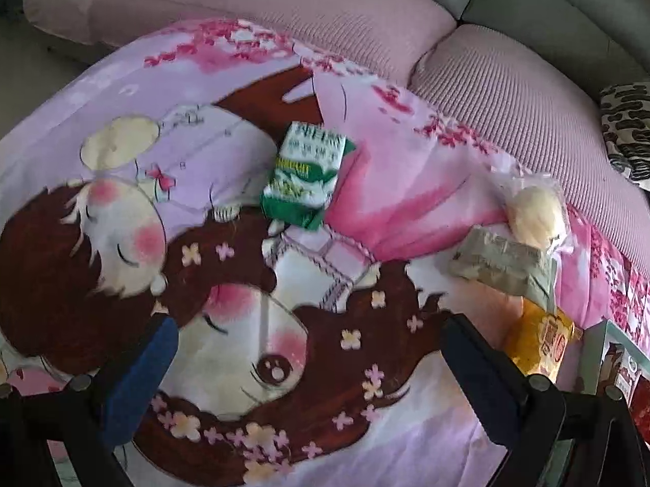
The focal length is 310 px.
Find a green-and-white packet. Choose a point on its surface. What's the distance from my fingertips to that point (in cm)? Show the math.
Where the fingertips would meet: at (306, 308), depth: about 13.1 cm
Green-and-white packet: at (306, 175), depth: about 19.3 cm
Ahead = object depth - fingertip depth = 19.3 - 13.1 = 6.2 cm
Right of the fingertips: about 0.0 cm
Down from the fingertips: about -6.7 cm
Total distance = sqrt(ahead^2 + right^2 + down^2) = sqrt(6.2^2 + 0.0^2 + (-6.7)^2) = 9.1 cm
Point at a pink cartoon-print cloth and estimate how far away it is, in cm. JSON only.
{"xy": [360, 463], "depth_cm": 13.8}
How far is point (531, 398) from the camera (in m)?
0.06
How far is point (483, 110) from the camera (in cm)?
34.8
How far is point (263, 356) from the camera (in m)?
0.16
